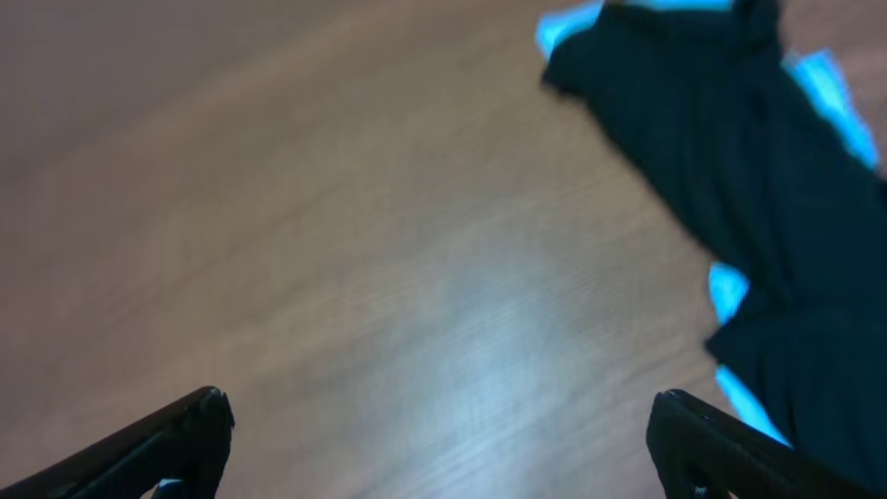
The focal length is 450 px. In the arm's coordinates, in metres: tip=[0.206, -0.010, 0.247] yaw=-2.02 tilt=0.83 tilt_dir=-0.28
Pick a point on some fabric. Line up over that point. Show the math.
Fabric: pixel (710, 117)
Spot straight below the gripper: (506, 427)
Offset right in the image ≈ 0.173 m
Offset up in the image ≈ 0.227 m
Image right, in the arm's axes = (cos(yaw), sin(yaw)) = (cos(-2.02), sin(-2.02)) = (-0.434, -0.901)
Image up, in the arm's axes = (-sin(yaw), cos(yaw)) = (0.901, -0.434)
Move = offset right × image right + offset up × image up = 0.173 × (-0.434, -0.901) + 0.227 × (0.901, -0.434) = (0.129, -0.254) m
Goal = tip + move = (0.206, -0.010) + (0.129, -0.254) = (0.335, -0.264) m
Length of the move = √(0.129² + (-0.254)²) = 0.285 m
Lined up before the move (within 0.02 m)? 0.285 ≥ 0.02, so no
